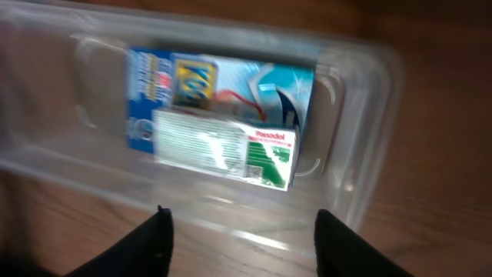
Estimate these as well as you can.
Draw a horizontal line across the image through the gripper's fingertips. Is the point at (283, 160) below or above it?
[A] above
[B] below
A
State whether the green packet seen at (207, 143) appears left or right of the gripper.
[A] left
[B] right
A
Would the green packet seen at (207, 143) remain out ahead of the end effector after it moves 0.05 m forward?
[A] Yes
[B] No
A
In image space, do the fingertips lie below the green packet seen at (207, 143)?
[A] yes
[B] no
A
